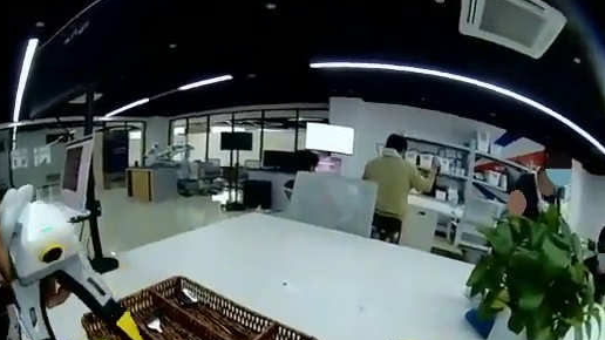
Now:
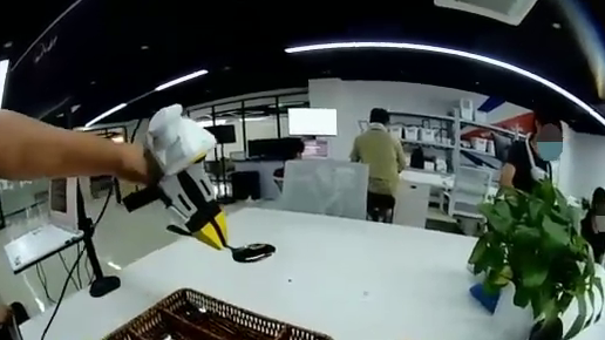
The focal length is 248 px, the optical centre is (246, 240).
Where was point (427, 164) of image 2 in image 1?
[439, 193]
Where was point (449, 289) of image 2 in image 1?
[445, 313]
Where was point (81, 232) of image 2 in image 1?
[88, 212]
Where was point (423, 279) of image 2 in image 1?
[419, 298]
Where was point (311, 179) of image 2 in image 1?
[319, 193]
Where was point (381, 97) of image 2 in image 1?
[400, 122]
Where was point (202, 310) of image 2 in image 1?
[194, 299]
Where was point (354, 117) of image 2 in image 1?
[372, 140]
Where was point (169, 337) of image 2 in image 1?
[157, 320]
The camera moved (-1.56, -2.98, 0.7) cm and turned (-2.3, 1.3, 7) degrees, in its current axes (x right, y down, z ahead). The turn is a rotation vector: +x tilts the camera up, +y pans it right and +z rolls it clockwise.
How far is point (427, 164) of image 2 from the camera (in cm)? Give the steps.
In image 1: (439, 193)
Lens distortion: too large to triangulate
Depth by eye ≈ 348.9 cm
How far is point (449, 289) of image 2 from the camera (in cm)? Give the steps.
In image 1: (445, 313)
Lens distortion: too large to triangulate
Depth by eye ≈ 50.5 cm
